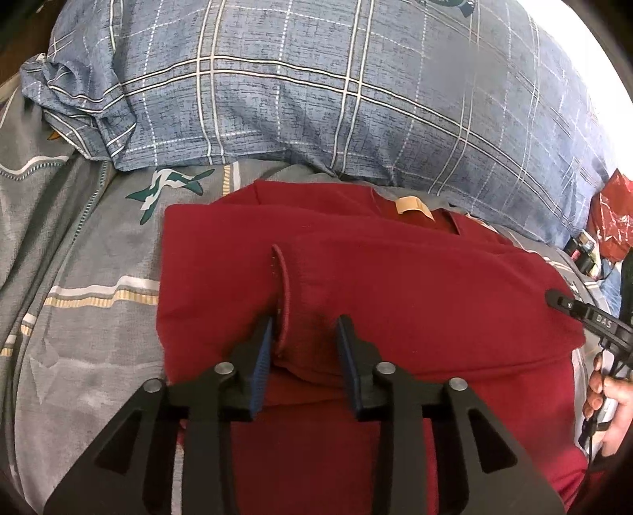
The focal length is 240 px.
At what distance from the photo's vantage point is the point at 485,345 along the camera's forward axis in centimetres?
12.4

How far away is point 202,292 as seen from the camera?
4.64 inches

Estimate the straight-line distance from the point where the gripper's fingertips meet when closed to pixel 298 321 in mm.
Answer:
17

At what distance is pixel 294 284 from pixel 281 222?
0.05 metres

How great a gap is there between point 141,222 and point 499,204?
18.49 inches

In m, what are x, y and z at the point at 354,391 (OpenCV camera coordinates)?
(0.016, 0.045, 0.071)

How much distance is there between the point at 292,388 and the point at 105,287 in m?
0.14

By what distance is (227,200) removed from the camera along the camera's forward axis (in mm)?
172

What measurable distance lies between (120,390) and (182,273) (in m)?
0.08

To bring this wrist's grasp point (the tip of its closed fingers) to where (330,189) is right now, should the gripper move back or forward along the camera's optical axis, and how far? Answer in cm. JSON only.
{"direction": "forward", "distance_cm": 7.8}

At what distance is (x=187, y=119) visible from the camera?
0.658 ft

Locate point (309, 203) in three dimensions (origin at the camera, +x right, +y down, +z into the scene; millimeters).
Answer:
(4, -42, 188)

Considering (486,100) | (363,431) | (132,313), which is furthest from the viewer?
(486,100)

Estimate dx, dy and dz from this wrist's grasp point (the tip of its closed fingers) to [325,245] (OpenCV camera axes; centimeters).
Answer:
(1.2, -4.2, 1.1)

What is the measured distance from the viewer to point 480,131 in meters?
0.23

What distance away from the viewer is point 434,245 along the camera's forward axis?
16.7cm

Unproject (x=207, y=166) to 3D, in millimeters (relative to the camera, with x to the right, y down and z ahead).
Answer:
(-106, -98, 235)

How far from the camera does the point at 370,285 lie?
0.13 m

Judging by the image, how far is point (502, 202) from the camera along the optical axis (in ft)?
0.95

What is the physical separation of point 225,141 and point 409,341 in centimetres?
24.0

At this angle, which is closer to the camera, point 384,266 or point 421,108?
point 384,266

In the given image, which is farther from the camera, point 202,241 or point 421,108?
point 421,108

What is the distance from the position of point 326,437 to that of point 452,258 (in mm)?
151

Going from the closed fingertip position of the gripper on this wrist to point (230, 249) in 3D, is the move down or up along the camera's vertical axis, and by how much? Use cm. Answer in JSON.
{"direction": "up", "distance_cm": 3.9}

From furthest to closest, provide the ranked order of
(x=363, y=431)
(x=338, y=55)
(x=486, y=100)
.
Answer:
1. (x=486, y=100)
2. (x=338, y=55)
3. (x=363, y=431)

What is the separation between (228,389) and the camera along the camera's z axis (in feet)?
0.23

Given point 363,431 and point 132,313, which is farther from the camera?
point 132,313
